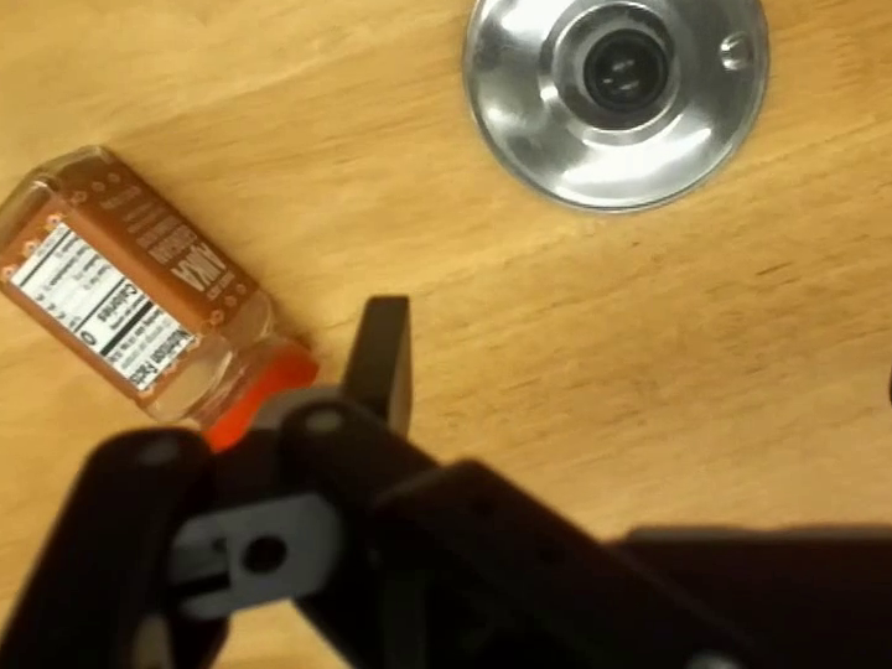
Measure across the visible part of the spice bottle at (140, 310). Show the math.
Actual size ≈ 5.5 cm
Endpoints: (92, 367), (205, 235)
Size in pixels = √((205 − 92)² + (367 − 235)²) = 174 px
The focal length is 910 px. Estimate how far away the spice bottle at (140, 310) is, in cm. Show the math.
Depth = focal length × actual size / size in pixels = 910 × 5.5 / 174 = 28.8 cm
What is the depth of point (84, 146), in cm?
31.3
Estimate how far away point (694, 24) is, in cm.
27.6
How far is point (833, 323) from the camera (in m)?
0.32
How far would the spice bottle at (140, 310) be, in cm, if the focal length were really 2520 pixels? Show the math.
Depth = focal length × actual size / size in pixels = 2520 × 5.5 / 174 = 79.7 cm
